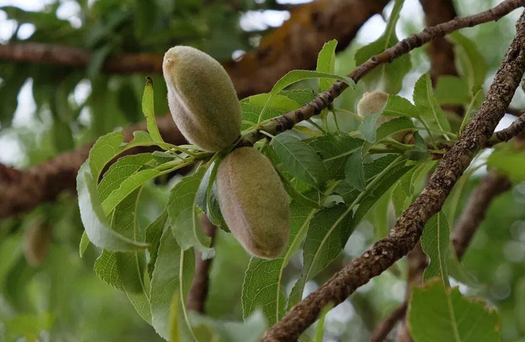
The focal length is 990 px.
<question>distance from camera to the green leaf at (x=271, y=271) in metres?</question>
<answer>0.338 m or so.</answer>
<question>How much is the width of the unripe almond at (x=253, y=202) in metres?</question>
<answer>My estimate is 0.020 m.</answer>
<question>What's the span of the unripe almond at (x=253, y=202) along its longest direction in metres?</question>
<answer>Looks like 0.034 m.</answer>
<question>What distance separates the brown branch in background at (x=201, y=271) from the green leaf at (x=271, y=271) in metres?</question>
<answer>Around 0.175 m, point to point.</answer>
